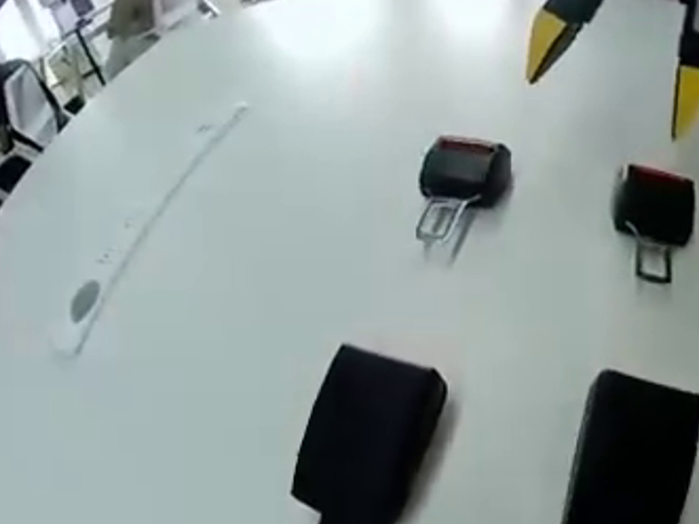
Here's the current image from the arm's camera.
pixel (457, 474) distance to camera	17.1cm.
true distance pixel (666, 218) to pixel (457, 474)	17.8cm.
true distance pixel (138, 328) to pixel (417, 425)	21.3cm.
pixel (417, 425) distance from lens	16.7cm.
pixel (138, 328) compared to pixel (172, 193), nearer	Pixel (138, 328).
pixel (172, 193) to pixel (626, 258) straight line	35.5cm.
camera depth of pixel (507, 480)	16.2cm.
